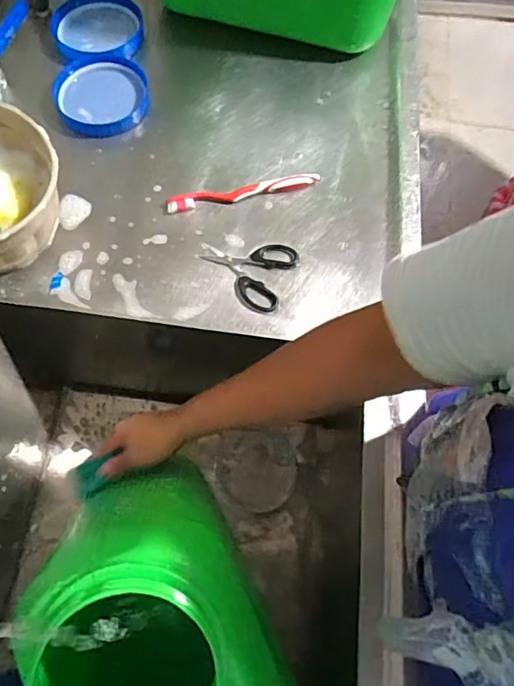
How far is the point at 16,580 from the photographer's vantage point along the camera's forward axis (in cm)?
78.7

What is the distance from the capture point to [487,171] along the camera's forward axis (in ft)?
5.838

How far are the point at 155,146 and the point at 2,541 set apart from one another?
558 mm

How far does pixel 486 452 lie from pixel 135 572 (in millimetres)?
222

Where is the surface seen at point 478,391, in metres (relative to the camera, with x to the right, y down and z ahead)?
(0.137, 0.029, 0.347)

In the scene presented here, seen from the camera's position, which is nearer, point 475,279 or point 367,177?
point 475,279

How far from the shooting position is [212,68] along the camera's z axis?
0.698m

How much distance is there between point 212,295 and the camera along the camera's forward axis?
0.586m

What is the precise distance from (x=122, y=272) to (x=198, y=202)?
0.124 m

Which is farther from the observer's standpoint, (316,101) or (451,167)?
(451,167)

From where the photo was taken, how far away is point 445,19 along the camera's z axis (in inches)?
76.91

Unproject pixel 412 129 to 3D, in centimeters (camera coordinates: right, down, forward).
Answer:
(19.7, -27.2, 67.9)

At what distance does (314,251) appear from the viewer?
615mm

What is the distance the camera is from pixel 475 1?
1.949m

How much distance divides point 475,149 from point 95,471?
1714 mm

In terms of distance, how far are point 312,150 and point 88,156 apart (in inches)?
11.06

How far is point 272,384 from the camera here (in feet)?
1.660

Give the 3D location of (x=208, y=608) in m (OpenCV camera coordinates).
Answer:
(-0.032, 0.171, 0.356)

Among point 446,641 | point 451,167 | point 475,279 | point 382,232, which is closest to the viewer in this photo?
point 446,641

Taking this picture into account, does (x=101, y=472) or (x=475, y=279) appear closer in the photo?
(x=475, y=279)

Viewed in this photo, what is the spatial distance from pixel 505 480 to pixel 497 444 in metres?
0.017

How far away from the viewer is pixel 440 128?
1.842 m

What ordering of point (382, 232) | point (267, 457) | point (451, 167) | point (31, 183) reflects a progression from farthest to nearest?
point (451, 167), point (267, 457), point (382, 232), point (31, 183)
